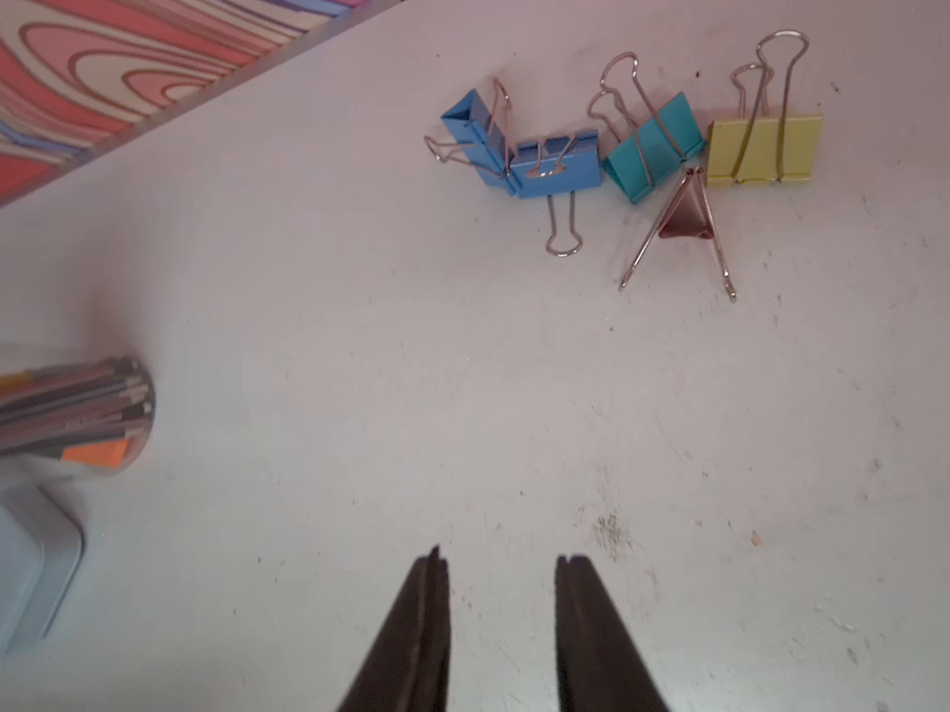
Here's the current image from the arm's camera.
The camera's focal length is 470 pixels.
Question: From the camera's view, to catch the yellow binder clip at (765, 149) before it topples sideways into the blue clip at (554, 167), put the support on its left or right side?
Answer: left

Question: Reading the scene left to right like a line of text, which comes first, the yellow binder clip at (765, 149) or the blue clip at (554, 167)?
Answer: the blue clip

